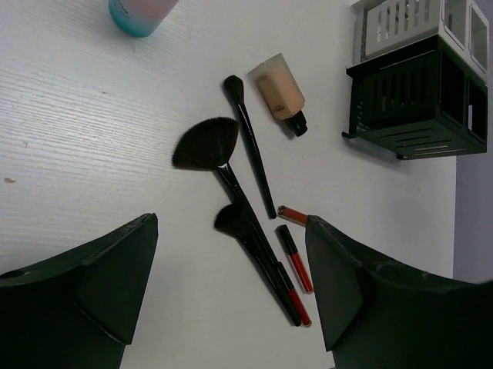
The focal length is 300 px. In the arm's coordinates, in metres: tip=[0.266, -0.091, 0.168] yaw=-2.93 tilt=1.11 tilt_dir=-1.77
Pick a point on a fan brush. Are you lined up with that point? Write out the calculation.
Fan brush: pixel (207, 148)
Where the gripper would land if lowered vertically: (129, 216)
Error right in the image ~ 0.072 m
Error up in the image ~ 0.067 m
Image right, in the arm's axes = (cos(yaw), sin(yaw)) = (cos(-2.93), sin(-2.93)) = (-0.978, -0.210)
Image up, in the arm's axes = (-sin(yaw), cos(yaw)) = (0.210, -0.978)
Move = error right * image right + error up * image up = 0.072 * (-0.978, -0.210) + 0.067 * (0.210, -0.978) = (-0.056, -0.081) m
New position = tip + move = (0.266, -0.091) + (-0.056, -0.081) = (0.210, -0.172) m
Distance to move = sqrt((-0.056)**2 + (-0.081)**2) = 0.098 m
Lined up (within 0.02 m)? 0.098 >= 0.02, so no
